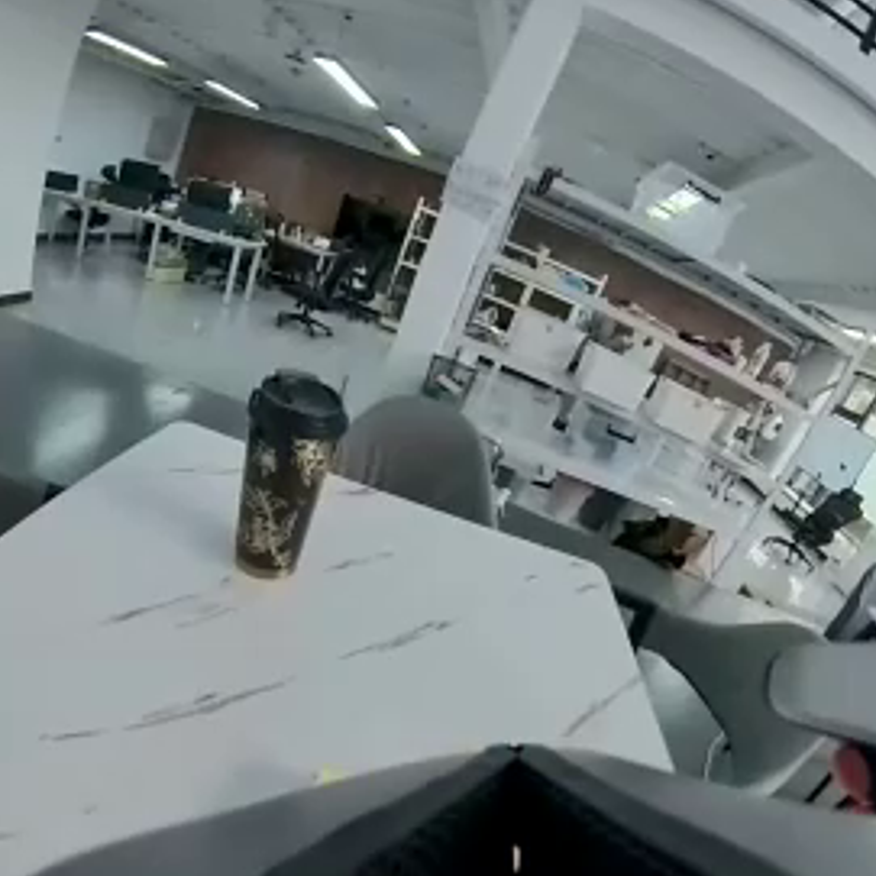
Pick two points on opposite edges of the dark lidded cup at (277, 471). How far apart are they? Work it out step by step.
Actual span ~ 7.2 cm
Edges: (244, 469), (325, 476)
Span in pixels = sqrt((325 - 244)**2 + (476 - 469)**2) = 81 px
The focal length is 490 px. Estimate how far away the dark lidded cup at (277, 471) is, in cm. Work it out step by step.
Depth = focal length * actual span / span in pixels = 490 * 7.2 / 81 = 43.6 cm
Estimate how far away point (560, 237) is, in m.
4.58
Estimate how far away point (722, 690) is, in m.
0.91
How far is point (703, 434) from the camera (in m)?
2.38
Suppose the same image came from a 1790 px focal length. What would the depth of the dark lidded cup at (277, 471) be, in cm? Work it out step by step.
Depth = focal length * actual span / span in pixels = 1790 * 7.2 / 81 = 159.1 cm
